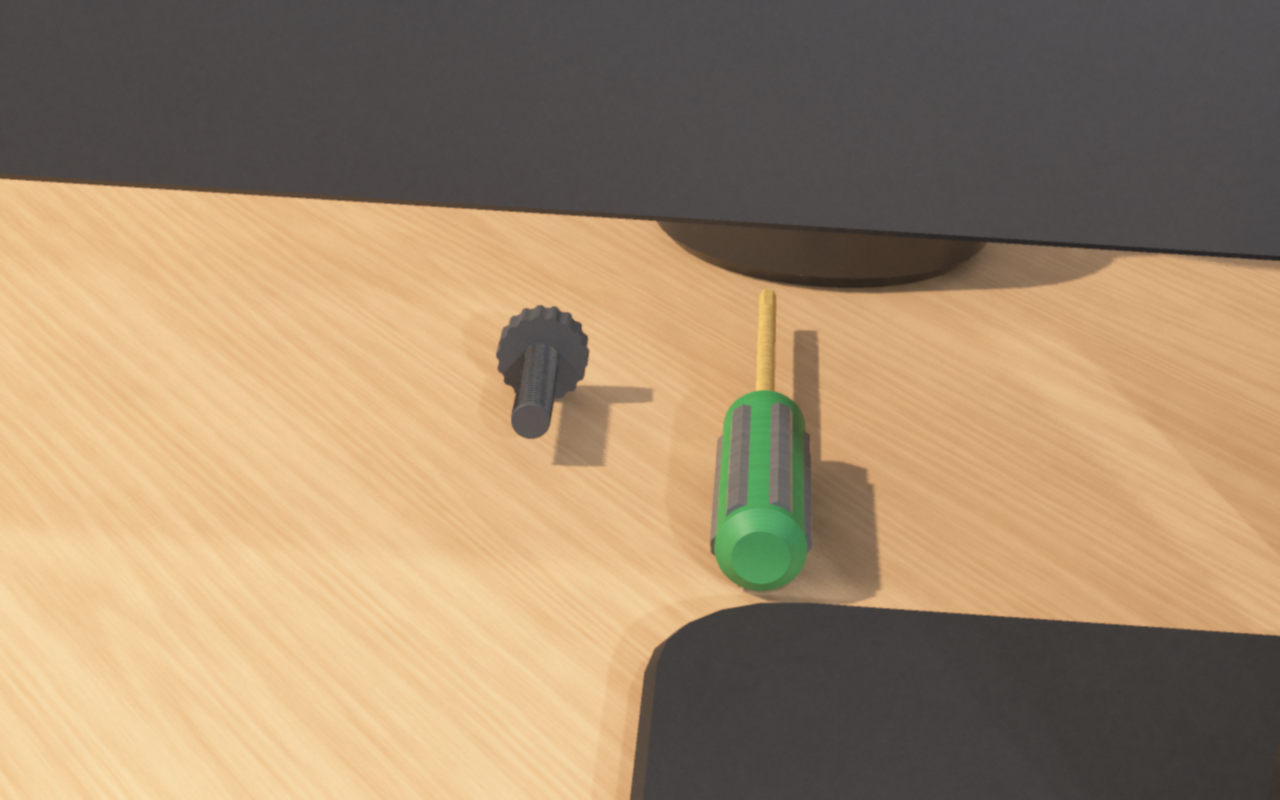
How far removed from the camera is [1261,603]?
0.418 metres

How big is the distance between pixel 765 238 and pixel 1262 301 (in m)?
0.123

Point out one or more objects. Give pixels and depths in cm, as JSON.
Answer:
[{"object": "screwdriver", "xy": [762, 478], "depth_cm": 41.6}]

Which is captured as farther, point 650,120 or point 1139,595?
point 1139,595

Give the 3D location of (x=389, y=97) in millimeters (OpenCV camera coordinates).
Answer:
(-29, -35, 268)

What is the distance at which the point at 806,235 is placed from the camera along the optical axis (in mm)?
547

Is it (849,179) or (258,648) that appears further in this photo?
(258,648)

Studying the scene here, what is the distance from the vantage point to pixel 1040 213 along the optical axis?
26.9cm

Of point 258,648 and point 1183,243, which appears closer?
point 1183,243

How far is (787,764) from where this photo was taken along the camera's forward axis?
13.48 inches

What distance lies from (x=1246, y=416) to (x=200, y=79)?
294mm

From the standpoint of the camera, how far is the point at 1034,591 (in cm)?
41.8

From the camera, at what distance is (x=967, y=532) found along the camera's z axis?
438mm

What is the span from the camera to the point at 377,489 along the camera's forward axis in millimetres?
443

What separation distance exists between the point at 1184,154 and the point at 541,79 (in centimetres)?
7.4

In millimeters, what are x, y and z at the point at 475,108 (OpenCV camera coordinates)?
(-19, -34, 268)

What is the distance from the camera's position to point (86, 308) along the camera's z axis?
521 mm

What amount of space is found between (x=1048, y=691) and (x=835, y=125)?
0.133m
